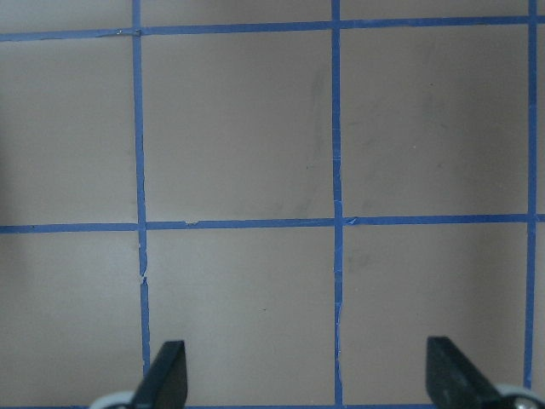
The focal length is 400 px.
> Estimate the camera's range to the spot at (x=186, y=78). [cm]
48.0 cm
> How far into the scene is the spot at (x=390, y=39), counting from the camera in cm?
47.2 cm
> What's the distance from my viewpoint to the spot at (x=485, y=152) in cm?
47.8 cm
